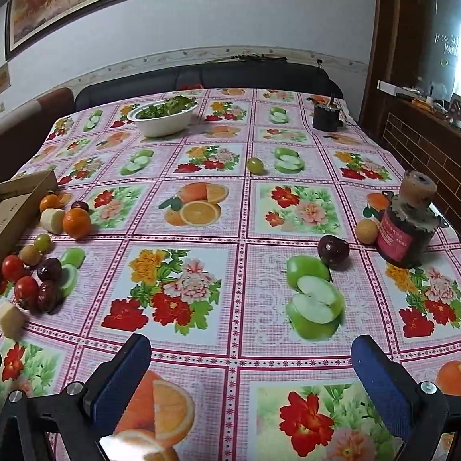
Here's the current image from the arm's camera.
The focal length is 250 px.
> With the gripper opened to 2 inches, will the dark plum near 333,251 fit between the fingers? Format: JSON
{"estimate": true}
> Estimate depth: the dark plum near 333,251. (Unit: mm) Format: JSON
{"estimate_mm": 204}
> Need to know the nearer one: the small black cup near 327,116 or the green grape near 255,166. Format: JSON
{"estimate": "green grape"}
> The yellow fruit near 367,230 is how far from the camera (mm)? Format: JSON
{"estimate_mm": 227}
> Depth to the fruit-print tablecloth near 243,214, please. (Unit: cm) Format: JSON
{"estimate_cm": 26.4}
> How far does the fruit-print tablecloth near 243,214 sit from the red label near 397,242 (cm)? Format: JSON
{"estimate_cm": 16.3}
